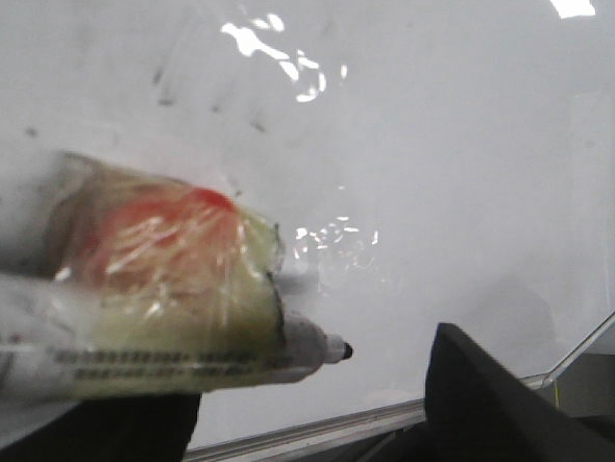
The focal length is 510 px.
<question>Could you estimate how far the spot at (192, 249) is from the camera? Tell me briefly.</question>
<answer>8.9 centimeters from the camera.</answer>
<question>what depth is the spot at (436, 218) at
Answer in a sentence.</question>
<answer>I'd estimate 15.9 centimeters.</answer>
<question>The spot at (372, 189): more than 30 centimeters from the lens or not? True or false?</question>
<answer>False.</answer>
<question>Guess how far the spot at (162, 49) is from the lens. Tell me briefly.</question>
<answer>7.6 centimeters.</answer>
